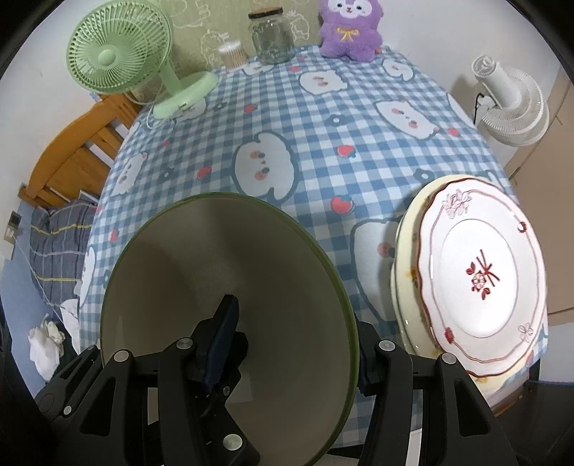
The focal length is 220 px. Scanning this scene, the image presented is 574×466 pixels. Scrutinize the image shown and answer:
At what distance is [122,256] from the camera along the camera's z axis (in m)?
0.10

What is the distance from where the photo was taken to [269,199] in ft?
0.78

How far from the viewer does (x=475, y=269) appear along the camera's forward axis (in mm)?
146

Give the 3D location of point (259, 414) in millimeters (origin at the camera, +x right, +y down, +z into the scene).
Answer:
(-14, 93, 96)

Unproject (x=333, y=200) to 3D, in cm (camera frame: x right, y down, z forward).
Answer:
(5.0, -4.7, 22.3)

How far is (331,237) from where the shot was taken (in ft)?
0.69

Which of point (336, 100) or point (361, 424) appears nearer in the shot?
point (361, 424)

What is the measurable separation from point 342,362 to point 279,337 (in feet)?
0.17

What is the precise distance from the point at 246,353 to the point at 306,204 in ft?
0.52

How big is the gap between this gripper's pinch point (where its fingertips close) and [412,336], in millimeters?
94

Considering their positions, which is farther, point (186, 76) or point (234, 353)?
point (186, 76)

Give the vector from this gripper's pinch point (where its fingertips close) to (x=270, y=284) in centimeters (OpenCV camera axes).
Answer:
(-0.9, -1.7, -1.8)

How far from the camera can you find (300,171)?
244mm

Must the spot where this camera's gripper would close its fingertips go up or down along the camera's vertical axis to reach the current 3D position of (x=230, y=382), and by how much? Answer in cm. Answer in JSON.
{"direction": "down", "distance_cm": 2.8}

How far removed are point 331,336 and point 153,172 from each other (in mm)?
358

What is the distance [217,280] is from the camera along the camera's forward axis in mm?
123

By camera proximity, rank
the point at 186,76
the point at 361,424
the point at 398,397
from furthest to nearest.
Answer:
the point at 186,76 > the point at 361,424 > the point at 398,397

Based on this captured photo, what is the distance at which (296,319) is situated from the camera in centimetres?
10.3

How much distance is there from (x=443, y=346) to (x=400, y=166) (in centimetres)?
19.8

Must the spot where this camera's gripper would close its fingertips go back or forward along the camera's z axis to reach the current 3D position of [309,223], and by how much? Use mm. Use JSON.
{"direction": "forward", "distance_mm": 90}

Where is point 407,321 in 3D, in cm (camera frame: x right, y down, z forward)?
(8.8, 5.4, 13.5)

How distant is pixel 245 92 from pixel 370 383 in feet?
1.44

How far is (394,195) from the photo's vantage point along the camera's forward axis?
0.21 meters

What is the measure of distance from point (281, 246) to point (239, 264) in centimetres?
3.5

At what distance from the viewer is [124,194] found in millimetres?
300

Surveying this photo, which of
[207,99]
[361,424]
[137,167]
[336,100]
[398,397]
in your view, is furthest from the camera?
[207,99]

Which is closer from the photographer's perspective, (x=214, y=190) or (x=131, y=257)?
(x=131, y=257)
